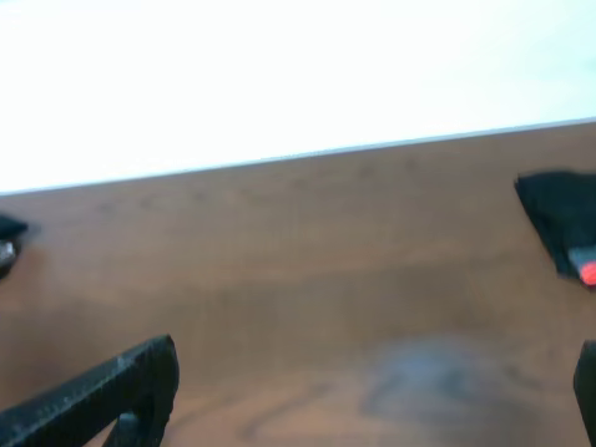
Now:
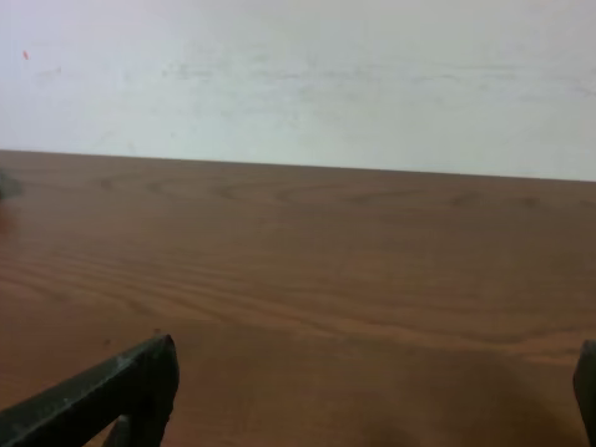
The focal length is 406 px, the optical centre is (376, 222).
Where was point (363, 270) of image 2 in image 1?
[314, 236]
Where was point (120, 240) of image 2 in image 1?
[148, 251]
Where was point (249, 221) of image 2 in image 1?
[230, 217]
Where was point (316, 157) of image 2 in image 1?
[258, 156]
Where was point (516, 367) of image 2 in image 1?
[402, 270]
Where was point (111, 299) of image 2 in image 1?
[169, 288]
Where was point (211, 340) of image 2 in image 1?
[241, 295]
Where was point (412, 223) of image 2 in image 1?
[336, 196]
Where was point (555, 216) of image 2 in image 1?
[425, 172]
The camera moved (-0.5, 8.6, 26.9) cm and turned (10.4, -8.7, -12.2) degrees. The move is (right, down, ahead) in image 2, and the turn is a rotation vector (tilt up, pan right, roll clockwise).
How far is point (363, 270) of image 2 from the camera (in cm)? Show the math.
Same point in image 1: (314, 236)
Lens distortion: small
Without the rotation = (314, 236) rotated by (-10.4, 8.7, 12.2) degrees = (366, 303)
Disparity in y = 303 - 270 = 33 px
Pixels from centre = 303 - 222 = 81 px
Depth = (focal length · move down - pixels from centre · move ahead) / disparity = (406 · 8.6 - 81 · 26.9) / 33 = (3491.6 - 2178.9) / 33 = 1312.7 / 33 = 39.8 cm
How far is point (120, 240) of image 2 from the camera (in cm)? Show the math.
Same point in image 1: (148, 251)
Lens distortion: small
Without the rotation = (148, 251) rotated by (-10.4, 8.7, 12.2) degrees = (211, 281)
Disparity in x = 211 - 120 = 91 px
Pixels from centre = 211 - 376 = -165 px
Depth = (focal length · move right - pixels from centre · move ahead) / disparity = (406 · (-0.5) - (-165) · 26.9) / 91 = (-203 - (-4438.5)) / 91 = 4235.5 / 91 = 46.5 cm
